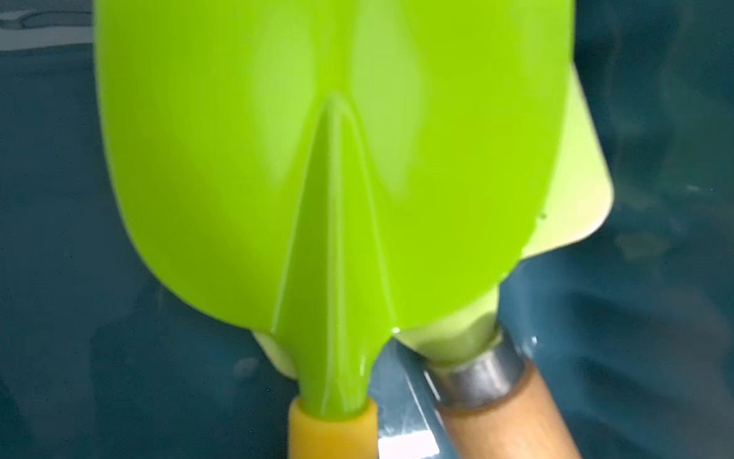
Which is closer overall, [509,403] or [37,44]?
[37,44]

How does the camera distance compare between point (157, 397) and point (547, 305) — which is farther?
point (547, 305)

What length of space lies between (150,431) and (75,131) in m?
0.052

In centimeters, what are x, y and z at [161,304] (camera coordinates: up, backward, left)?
(-1.3, -7.2, 3.7)

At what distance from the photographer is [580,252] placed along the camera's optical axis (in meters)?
0.089

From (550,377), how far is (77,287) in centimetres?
10.2

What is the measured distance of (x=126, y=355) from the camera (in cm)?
7.1

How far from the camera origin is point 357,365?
0.067m

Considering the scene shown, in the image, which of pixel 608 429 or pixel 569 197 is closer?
pixel 569 197

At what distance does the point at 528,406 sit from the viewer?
81 millimetres

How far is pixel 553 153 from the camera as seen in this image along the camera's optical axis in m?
0.066

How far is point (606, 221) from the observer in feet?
0.271

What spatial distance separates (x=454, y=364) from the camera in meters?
0.083

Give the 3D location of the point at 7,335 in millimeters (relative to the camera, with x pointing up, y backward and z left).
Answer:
(-17, -64, 61)

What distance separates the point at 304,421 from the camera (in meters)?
0.067

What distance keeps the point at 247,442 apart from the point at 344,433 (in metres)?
0.027

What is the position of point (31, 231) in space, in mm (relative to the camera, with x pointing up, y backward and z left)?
(0, -63, 55)

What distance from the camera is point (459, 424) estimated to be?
3.32 inches

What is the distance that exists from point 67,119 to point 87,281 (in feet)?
0.082
